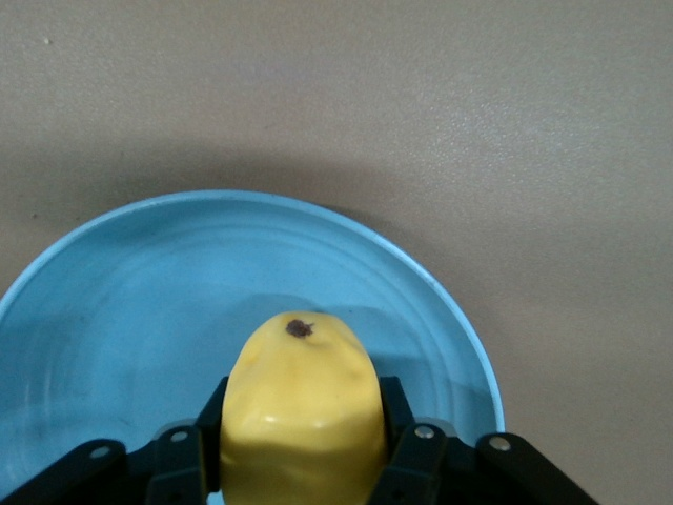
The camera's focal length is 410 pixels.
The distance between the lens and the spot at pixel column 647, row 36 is 0.14 m.
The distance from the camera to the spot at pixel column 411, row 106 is 0.15 m.
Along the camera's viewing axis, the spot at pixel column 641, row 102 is 0.14 m out.
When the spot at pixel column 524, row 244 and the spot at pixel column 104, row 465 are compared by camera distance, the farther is the spot at pixel column 524, row 244.
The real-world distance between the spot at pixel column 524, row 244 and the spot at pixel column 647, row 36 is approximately 0.08 m.
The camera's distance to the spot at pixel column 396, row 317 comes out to 0.15 m.
